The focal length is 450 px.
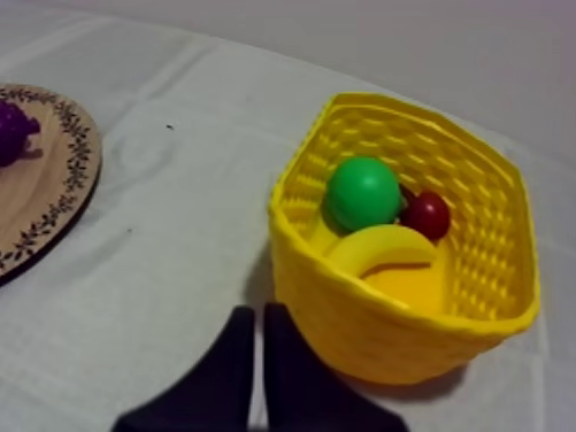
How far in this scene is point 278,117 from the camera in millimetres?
496

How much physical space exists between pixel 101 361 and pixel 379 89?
1.668 feet

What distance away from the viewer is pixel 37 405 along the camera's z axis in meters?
0.222

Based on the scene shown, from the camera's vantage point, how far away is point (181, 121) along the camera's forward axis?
1.487ft

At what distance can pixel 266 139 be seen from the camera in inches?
18.17

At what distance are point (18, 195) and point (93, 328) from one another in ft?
0.484

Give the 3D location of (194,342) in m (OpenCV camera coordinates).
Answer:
(-0.061, 0.084, 0.283)

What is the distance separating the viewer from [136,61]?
20.80 inches

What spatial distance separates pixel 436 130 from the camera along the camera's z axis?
1.215 ft

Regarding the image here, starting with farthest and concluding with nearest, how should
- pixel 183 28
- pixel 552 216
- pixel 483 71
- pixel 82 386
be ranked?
1. pixel 183 28
2. pixel 483 71
3. pixel 552 216
4. pixel 82 386

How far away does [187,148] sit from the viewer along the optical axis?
42.2cm

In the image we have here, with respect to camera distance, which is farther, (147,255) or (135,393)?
(147,255)

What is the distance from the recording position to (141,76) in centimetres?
50.4

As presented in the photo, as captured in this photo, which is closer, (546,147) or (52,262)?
(52,262)

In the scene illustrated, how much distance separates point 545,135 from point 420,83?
21.2cm

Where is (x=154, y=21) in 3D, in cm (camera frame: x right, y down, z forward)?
(-20.4, -30.1, 62.2)

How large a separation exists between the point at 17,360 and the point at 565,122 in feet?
2.345

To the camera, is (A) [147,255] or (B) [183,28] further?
(B) [183,28]

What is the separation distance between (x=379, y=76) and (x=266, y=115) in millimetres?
213

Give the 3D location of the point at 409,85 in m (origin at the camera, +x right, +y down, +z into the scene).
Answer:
(0.175, -0.187, 0.607)

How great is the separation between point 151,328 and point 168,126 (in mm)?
232

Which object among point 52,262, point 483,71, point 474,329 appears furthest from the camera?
point 483,71

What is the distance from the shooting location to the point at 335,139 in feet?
1.207
